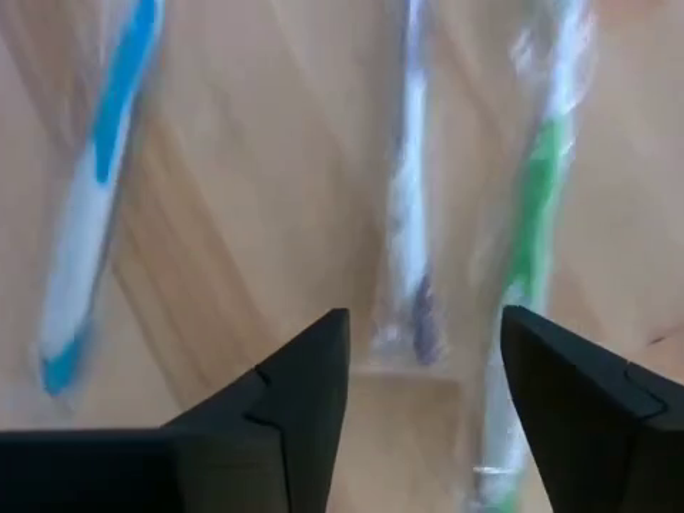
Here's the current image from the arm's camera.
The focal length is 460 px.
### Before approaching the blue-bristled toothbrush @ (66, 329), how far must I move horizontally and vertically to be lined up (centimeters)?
left: 10.3, down: 1.1

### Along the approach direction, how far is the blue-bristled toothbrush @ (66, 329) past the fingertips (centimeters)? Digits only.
1.9

